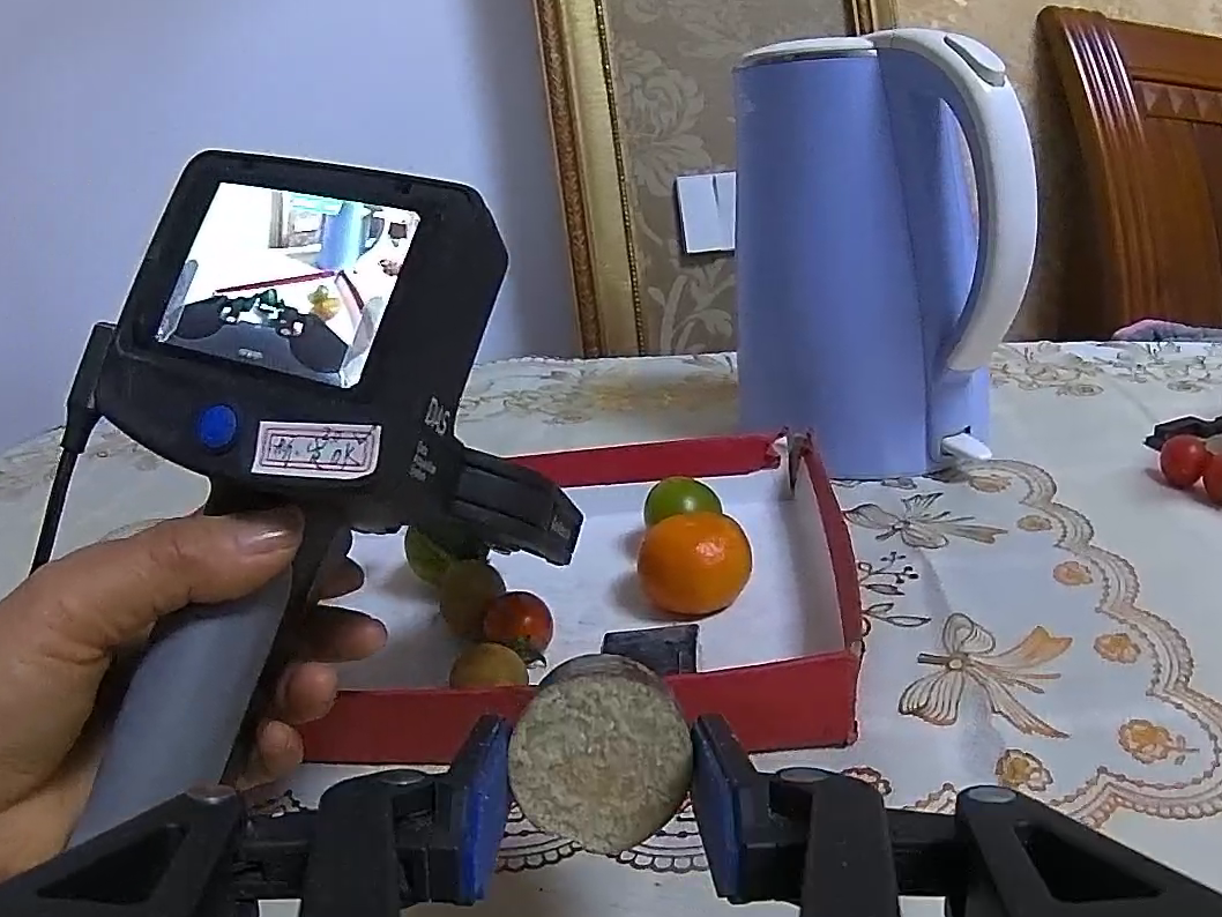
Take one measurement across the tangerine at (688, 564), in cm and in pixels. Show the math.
Real span: about 4.4 cm
Opposite edges: (638, 564), (752, 564)
Span in pixels = 752 - 638 = 114 px
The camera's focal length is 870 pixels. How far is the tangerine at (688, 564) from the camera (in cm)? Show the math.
Depth = focal length * real span / span in pixels = 870 * 4.4 / 114 = 33.6 cm
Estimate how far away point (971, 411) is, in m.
0.427
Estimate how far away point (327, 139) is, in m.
0.962
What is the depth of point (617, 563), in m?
0.382
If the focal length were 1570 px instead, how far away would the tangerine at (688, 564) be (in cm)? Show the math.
Depth = focal length * real span / span in pixels = 1570 * 4.4 / 114 = 60.6 cm
